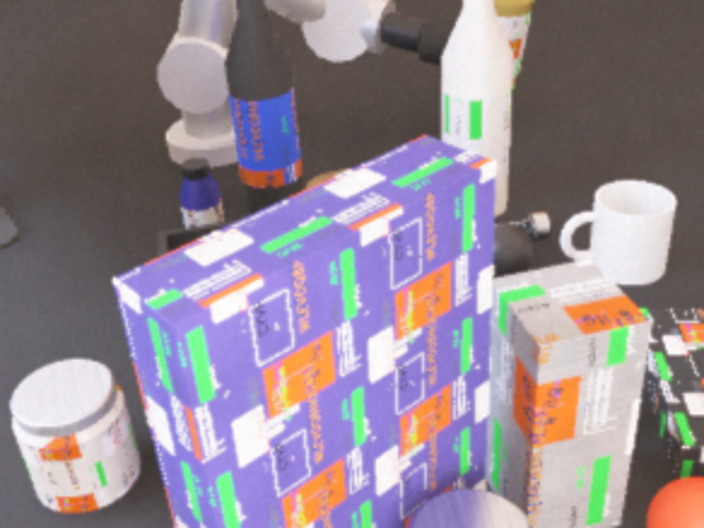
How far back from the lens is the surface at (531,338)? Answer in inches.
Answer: approximately 21.1 inches
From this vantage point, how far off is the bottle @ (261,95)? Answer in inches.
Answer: approximately 38.6 inches
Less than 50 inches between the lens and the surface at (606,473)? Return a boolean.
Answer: true
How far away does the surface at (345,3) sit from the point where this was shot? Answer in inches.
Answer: approximately 45.7 inches
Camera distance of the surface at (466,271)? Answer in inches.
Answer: approximately 19.2 inches
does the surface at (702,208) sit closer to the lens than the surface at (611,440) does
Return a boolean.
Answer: false
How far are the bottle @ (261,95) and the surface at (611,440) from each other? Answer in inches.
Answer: approximately 22.5 inches
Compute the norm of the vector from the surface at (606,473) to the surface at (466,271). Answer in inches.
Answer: approximately 8.4 inches
